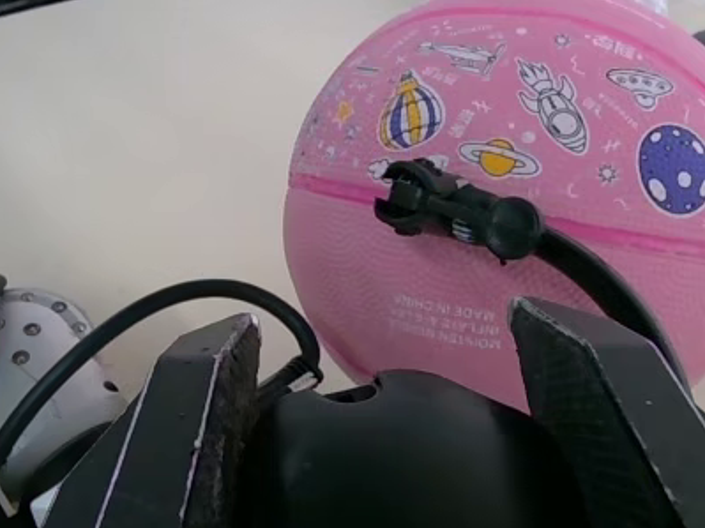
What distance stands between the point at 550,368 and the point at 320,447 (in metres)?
0.03

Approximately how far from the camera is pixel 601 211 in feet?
0.65

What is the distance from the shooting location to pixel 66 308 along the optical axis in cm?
24.7

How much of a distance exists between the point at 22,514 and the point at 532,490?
192mm

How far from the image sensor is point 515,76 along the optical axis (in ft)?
0.69

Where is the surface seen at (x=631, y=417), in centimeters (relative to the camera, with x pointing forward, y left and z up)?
(6.5, -2.6, -1.4)

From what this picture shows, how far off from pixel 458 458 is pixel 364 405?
0.01 m

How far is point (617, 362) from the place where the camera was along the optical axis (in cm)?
7.2

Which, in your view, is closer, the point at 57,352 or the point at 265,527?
the point at 265,527

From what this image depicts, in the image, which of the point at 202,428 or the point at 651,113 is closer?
the point at 202,428

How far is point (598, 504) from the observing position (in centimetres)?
7.0

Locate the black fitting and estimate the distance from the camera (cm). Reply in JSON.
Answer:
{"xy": [456, 214], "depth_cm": 18.1}

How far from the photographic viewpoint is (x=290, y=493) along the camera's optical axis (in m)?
0.07

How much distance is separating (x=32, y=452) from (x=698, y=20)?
2.059 ft

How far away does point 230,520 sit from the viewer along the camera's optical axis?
2.83 inches

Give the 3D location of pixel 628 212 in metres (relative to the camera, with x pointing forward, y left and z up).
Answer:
(0.200, -0.078, 0.014)

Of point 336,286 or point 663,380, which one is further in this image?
point 336,286

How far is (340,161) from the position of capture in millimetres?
231
